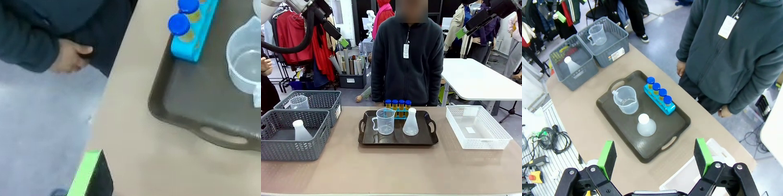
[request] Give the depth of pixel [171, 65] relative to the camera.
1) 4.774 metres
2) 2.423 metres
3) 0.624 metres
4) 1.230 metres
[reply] 3) 0.624 metres
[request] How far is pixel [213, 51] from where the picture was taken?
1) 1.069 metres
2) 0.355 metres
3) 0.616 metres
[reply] 3) 0.616 metres
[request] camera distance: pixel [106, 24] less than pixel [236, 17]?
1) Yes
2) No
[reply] 2) No
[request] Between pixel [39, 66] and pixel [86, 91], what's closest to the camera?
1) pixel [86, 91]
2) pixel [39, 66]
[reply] 2) pixel [39, 66]
